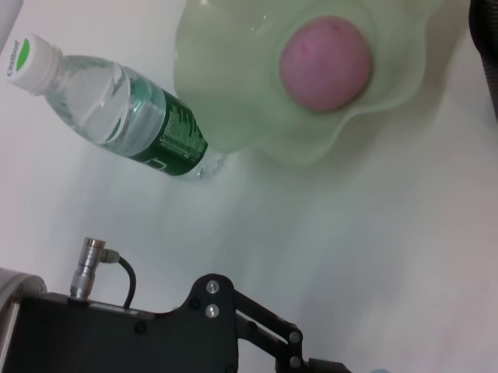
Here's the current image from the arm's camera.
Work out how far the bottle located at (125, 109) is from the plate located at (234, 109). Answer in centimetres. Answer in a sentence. The distance from the bottle located at (125, 109) to the plate located at (234, 109) is 9.1cm.
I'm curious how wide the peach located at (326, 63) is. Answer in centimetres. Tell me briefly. The estimated width of the peach located at (326, 63) is 6.4cm.
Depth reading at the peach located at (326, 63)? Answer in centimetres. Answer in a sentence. The distance from the camera to the peach located at (326, 63) comes out to 32.1cm.
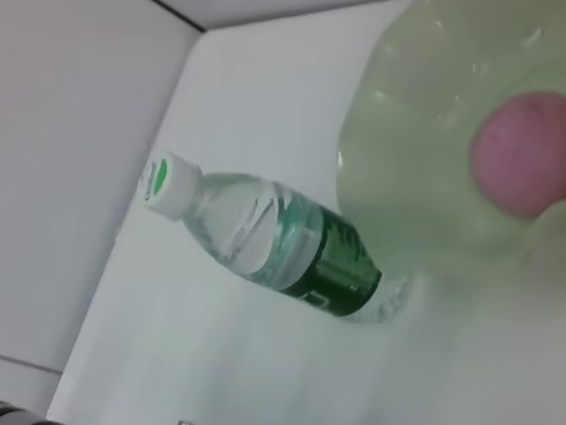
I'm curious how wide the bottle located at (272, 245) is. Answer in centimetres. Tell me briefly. The estimated width of the bottle located at (272, 245) is 5.6cm.
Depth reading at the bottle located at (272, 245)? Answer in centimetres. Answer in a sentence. The distance from the camera to the bottle located at (272, 245) comes out to 45.3cm.
